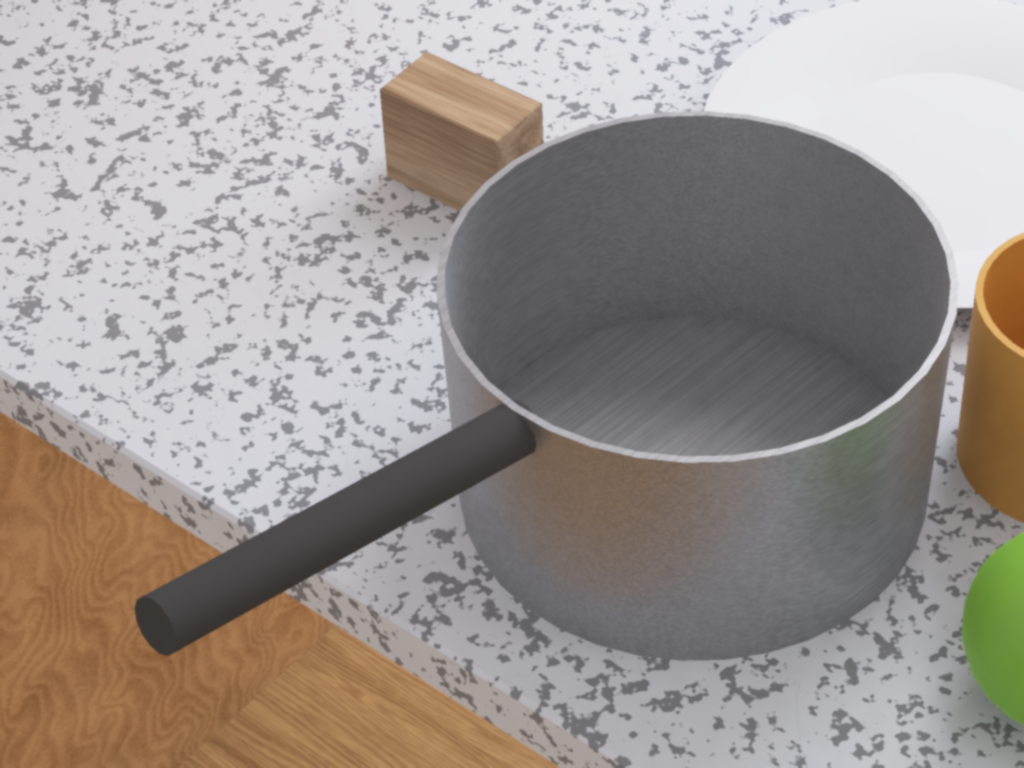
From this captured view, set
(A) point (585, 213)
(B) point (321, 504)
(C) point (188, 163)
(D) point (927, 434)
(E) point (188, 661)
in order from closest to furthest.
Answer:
(B) point (321, 504) < (D) point (927, 434) < (A) point (585, 213) < (C) point (188, 163) < (E) point (188, 661)

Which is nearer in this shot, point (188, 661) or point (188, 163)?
point (188, 163)

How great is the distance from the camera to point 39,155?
124.8cm

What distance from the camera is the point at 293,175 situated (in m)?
1.231

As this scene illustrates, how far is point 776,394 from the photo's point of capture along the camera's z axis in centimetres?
111.0

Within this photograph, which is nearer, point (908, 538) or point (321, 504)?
point (321, 504)

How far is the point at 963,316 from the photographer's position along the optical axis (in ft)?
3.760

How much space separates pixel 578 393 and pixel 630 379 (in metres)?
0.024

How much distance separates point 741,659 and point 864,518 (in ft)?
0.252

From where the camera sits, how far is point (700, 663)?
1012 mm

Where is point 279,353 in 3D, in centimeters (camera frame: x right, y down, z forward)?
(-10.2, -1.3, 114.5)

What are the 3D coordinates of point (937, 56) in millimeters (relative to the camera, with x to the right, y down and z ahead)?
(207, -159, 1267)

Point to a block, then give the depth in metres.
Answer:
(453, 129), 1.173 metres

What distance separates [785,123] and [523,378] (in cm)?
16.0

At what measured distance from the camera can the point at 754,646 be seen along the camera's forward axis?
101.0cm

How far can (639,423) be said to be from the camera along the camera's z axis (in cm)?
110.1

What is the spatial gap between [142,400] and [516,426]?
0.790 feet

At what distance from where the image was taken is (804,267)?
1107 mm
